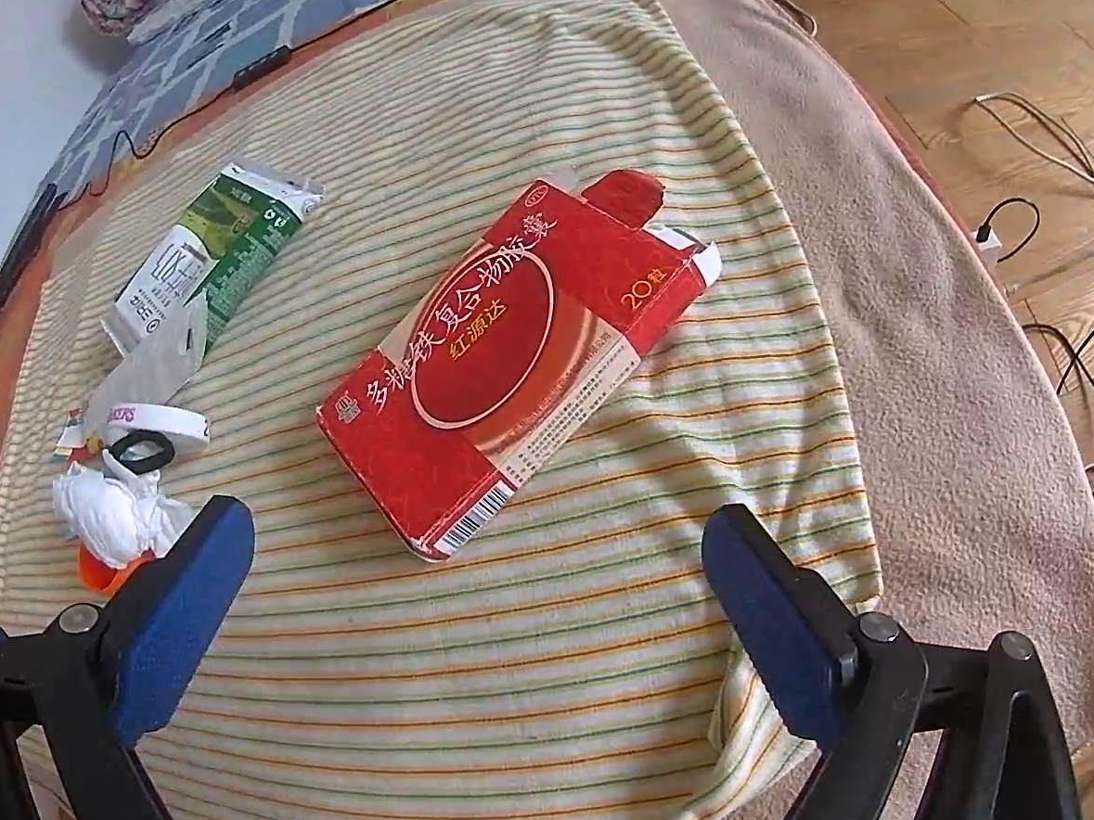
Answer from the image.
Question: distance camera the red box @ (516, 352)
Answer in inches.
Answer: 7.7 in.

